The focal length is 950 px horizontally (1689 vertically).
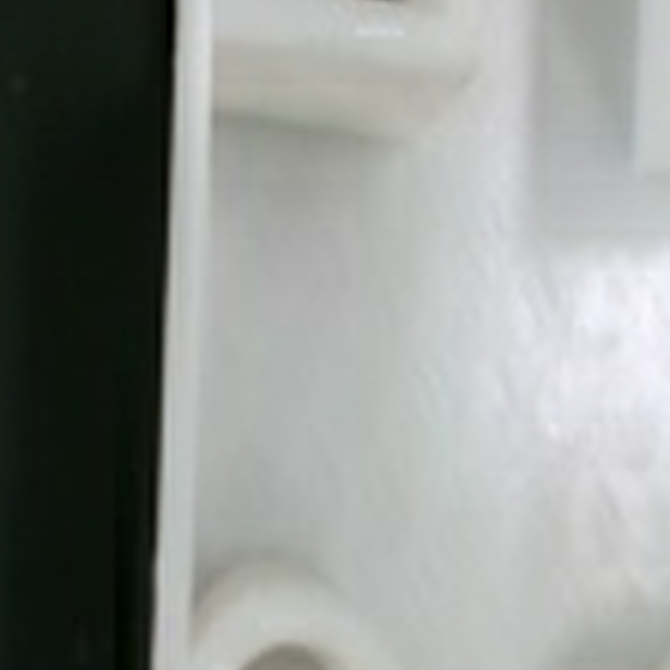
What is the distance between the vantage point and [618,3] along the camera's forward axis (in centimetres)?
14.3

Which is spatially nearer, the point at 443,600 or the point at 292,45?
the point at 292,45

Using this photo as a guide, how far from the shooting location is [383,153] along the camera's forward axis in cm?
13.7

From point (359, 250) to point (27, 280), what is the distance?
46 mm

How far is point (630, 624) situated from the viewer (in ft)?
0.465

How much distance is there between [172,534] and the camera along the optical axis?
0.347 ft

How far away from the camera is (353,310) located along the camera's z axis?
0.136m

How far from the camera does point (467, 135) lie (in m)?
0.140

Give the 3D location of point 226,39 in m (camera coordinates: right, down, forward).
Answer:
(-0.012, -0.019, 0.109)

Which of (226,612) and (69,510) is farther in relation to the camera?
(69,510)

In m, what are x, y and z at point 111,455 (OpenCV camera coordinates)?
(-0.031, 0.009, 0.130)

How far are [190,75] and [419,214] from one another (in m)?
0.043

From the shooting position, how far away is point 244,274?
0.133m

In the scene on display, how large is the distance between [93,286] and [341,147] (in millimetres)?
36

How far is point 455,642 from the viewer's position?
13.7 cm

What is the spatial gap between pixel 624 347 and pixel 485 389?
0.069 ft

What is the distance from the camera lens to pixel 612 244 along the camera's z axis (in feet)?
0.470

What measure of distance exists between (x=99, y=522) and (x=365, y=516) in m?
0.037

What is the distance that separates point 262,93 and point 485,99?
0.114 feet

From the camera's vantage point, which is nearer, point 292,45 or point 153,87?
point 292,45

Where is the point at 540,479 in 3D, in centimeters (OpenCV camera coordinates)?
(3.0, 1.2, 14.0)
